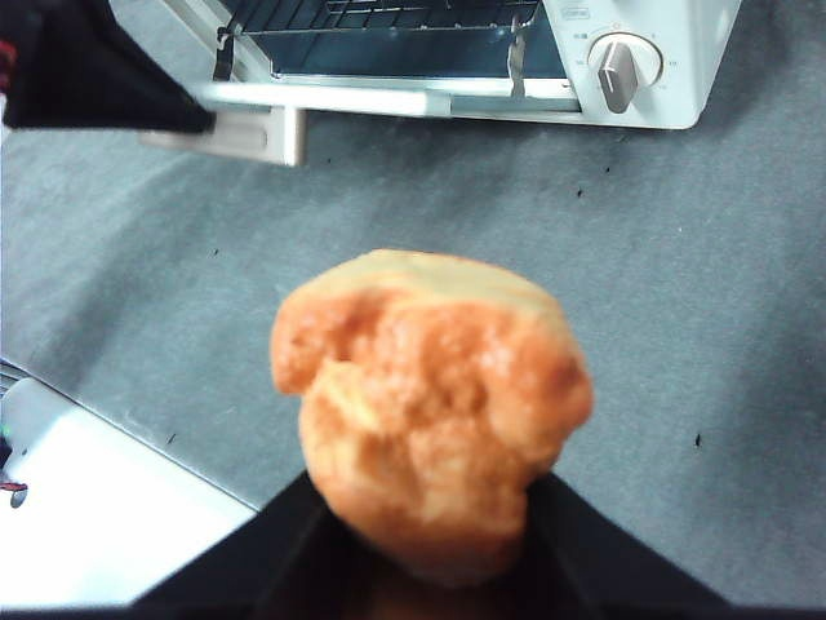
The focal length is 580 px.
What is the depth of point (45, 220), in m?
0.63
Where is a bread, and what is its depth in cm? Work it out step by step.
Pixel: (433, 402)
Edge pixels: (275, 321), (548, 469)
Apparent size = √((548 − 275)² + (469 − 321)²) = 311 px
Real size ≈ 4.5 cm
Distance from the camera = focal length × real size / apparent size = 580 × 4.5 / 311 = 8.4 cm
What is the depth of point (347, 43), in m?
0.45
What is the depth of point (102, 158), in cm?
63.4
